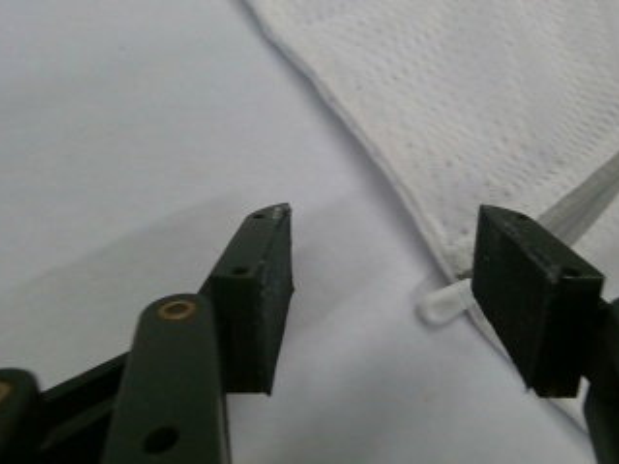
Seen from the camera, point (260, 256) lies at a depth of 7.9 cm.
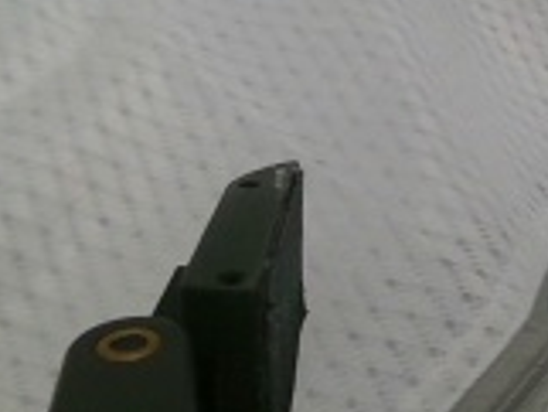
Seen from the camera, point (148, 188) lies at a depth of 17.6 cm.
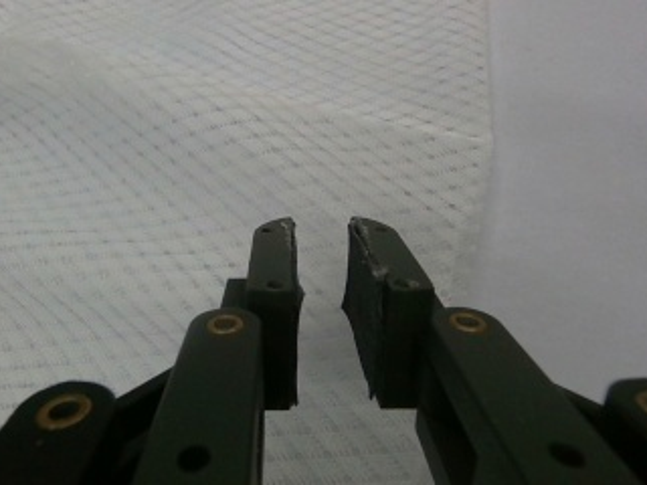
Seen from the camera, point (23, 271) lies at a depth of 14.9 cm.
